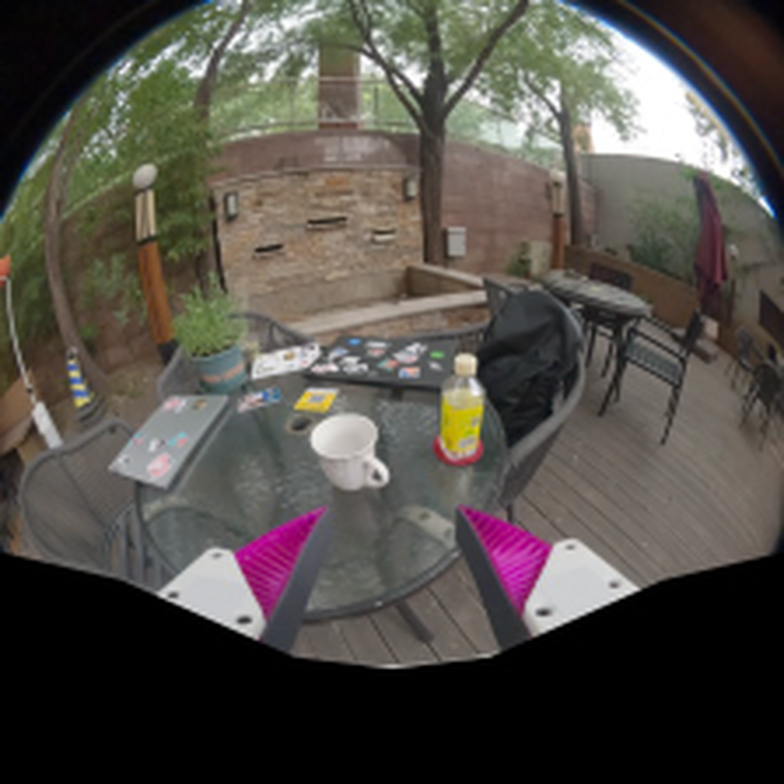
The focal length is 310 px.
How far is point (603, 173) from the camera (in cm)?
367.7
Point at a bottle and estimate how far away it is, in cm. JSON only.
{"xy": [460, 393], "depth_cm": 43.2}
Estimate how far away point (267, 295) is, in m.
3.27
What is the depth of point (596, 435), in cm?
154.8
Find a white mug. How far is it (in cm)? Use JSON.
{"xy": [344, 446], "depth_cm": 45.5}
